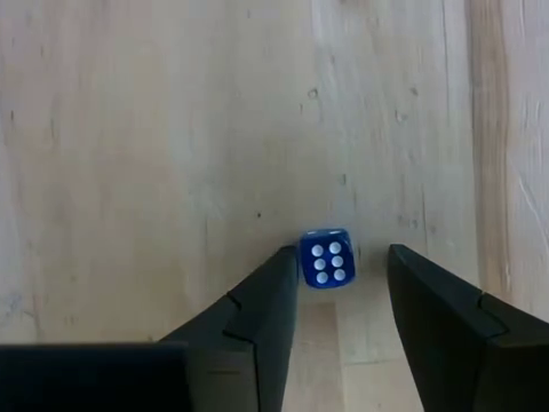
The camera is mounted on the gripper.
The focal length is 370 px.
What's the planar correction from the current tool axis to the tiny blue die seen at x=327, y=258? I need it in millimetres. Roughly is fine.
Answer:
8 mm to the left; 13 mm up
